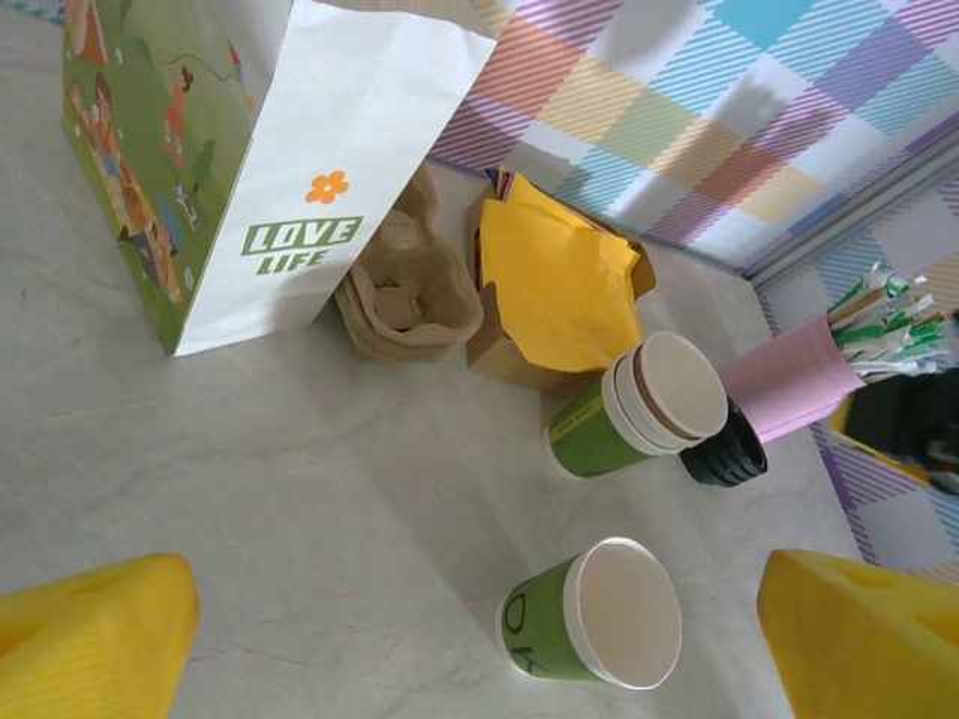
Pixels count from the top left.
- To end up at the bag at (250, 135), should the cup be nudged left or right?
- Left.
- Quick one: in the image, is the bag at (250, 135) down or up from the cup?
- Up.
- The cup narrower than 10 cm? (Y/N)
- Y.
